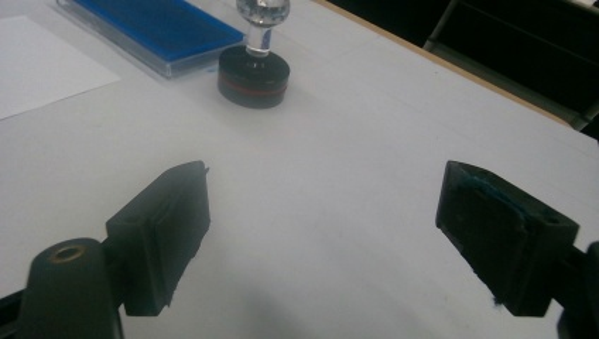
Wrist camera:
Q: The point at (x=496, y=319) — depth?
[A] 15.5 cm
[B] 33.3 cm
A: [A]
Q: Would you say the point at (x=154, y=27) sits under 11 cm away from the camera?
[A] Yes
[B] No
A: [B]
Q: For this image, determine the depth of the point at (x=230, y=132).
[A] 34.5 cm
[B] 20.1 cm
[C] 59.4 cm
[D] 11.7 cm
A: [B]
